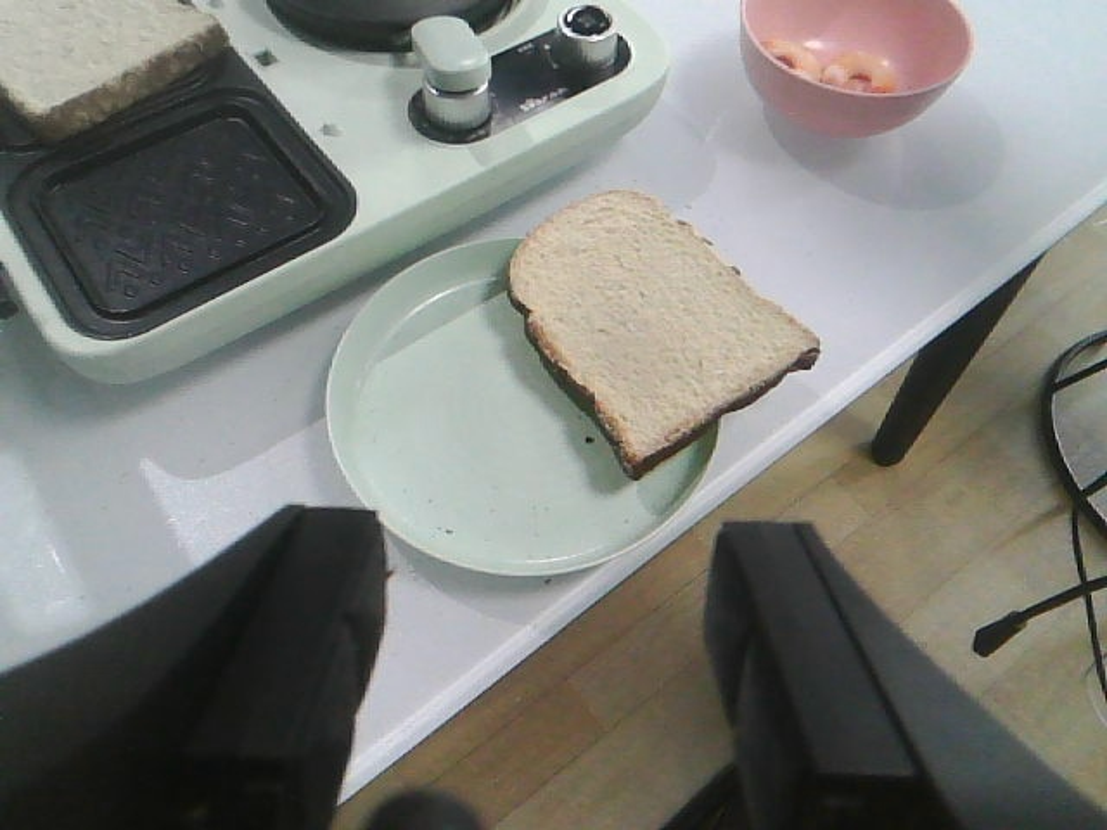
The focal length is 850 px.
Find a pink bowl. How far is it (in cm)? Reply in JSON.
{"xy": [924, 35], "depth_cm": 52.3}
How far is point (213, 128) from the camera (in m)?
0.43
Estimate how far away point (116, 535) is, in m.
0.38
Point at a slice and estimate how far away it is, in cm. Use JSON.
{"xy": [651, 327], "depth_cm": 40.2}
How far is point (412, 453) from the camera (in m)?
0.40
